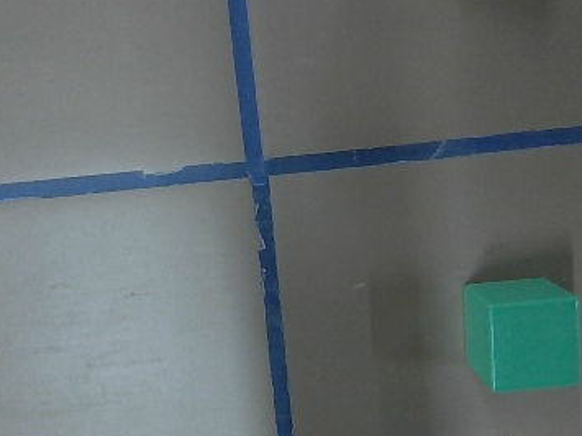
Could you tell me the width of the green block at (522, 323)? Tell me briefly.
Close to 6.3 cm.

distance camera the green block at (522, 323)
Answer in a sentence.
The green block at (522, 323) sits about 39.9 cm away.

